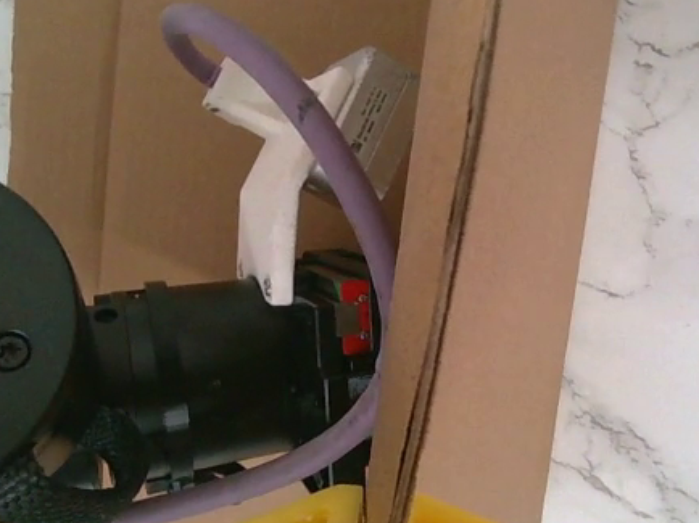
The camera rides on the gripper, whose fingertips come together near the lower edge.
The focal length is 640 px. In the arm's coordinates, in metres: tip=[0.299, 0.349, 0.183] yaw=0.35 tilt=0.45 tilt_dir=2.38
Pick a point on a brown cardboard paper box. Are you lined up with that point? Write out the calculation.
Brown cardboard paper box: pixel (116, 116)
Going straight down, the gripper lands at: (461, 352)
Offset right in the image ~ -0.154 m
Offset up in the image ~ 0.102 m
Image right, in the arm's axes = (cos(yaw), sin(yaw)) = (cos(0.35), sin(0.35)) = (0.939, 0.343)
Image up, in the arm's axes = (-sin(yaw), cos(yaw)) = (-0.343, 0.939)
Move = offset right * image right + offset up * image up = -0.154 * (0.939, 0.343) + 0.102 * (-0.343, 0.939) = (-0.180, 0.043) m
New position = tip + move = (0.299, 0.349) + (-0.180, 0.043) = (0.119, 0.392) m
Length of the move = sqrt((-0.180)**2 + 0.043**2) = 0.185 m
Lined up (within 0.02 m)? 0.185 >= 0.02, so no
